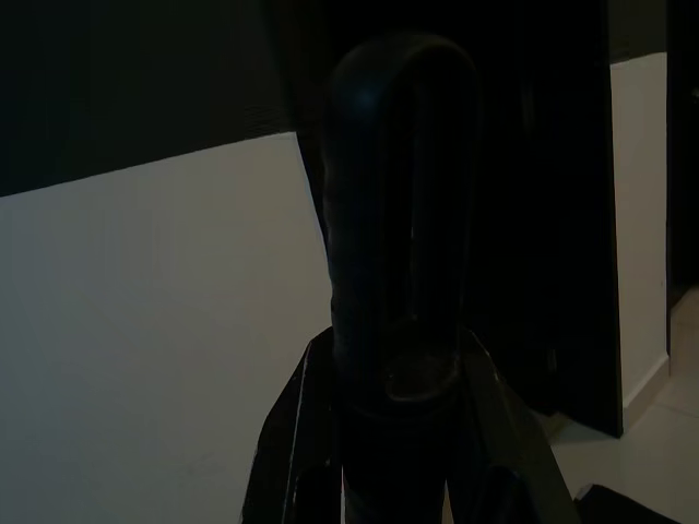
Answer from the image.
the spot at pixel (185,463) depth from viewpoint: 46.3 cm
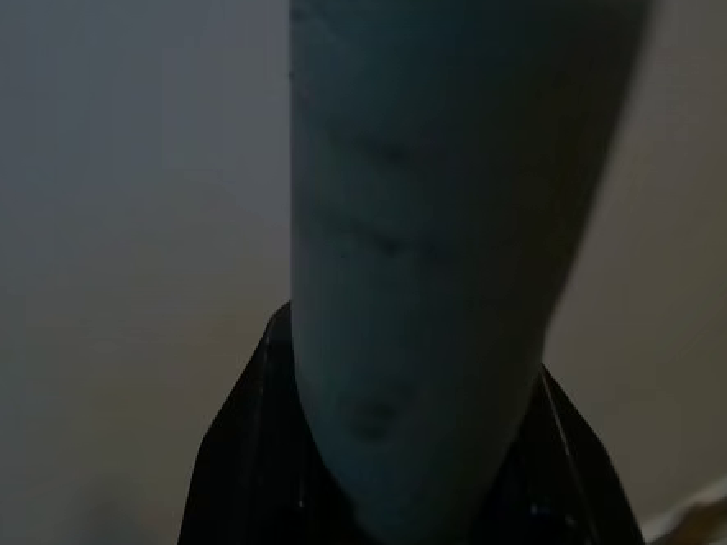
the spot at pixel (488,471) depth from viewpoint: 7.0 cm
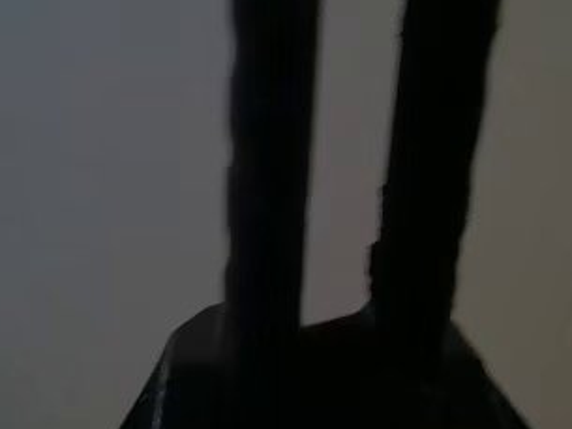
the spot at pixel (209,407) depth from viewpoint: 7.4 cm
